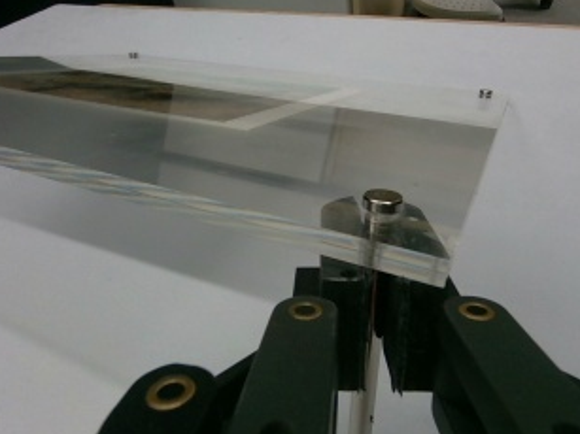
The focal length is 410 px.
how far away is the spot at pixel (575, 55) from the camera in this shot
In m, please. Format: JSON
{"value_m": 0.285}

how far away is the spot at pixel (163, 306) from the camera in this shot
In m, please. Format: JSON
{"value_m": 0.191}

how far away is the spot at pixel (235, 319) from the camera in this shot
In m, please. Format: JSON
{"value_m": 0.179}

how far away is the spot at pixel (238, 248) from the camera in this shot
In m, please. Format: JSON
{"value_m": 0.208}

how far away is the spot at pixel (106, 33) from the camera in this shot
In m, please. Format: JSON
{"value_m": 0.466}

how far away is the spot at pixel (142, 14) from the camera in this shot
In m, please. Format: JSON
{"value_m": 0.497}

